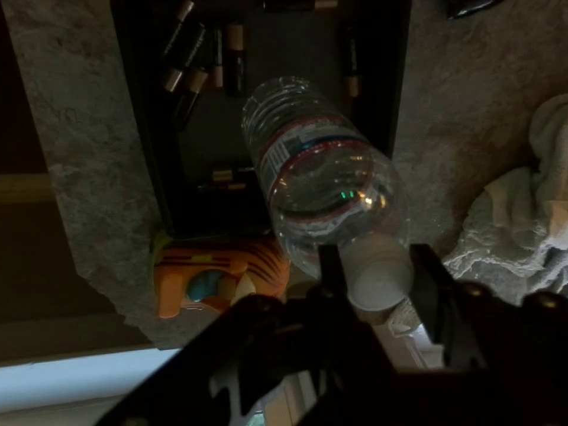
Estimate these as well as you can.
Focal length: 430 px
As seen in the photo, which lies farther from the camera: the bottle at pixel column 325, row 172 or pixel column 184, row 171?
pixel column 184, row 171
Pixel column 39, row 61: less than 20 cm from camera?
No
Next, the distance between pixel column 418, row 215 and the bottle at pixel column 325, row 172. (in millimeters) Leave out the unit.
258
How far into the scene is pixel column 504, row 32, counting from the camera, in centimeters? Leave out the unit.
33.2
